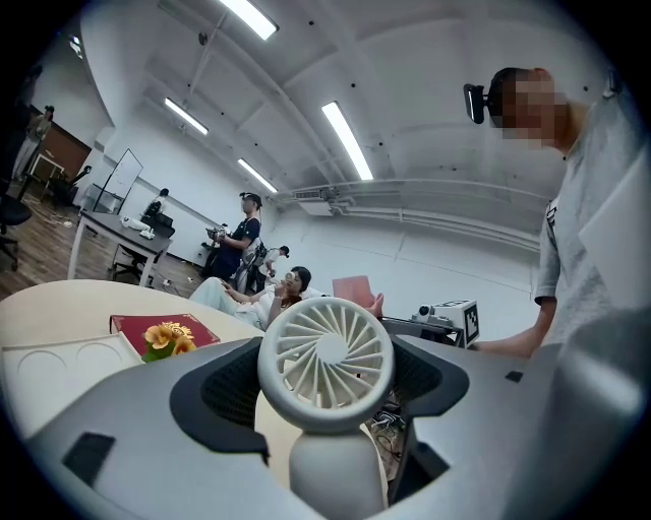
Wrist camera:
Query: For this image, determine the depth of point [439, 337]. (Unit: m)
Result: About 0.17 meters
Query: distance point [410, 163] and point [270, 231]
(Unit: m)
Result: About 4.77 meters
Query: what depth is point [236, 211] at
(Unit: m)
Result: About 4.30 meters
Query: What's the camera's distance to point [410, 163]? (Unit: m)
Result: About 2.32 meters
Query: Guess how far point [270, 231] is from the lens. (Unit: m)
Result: About 5.41 meters
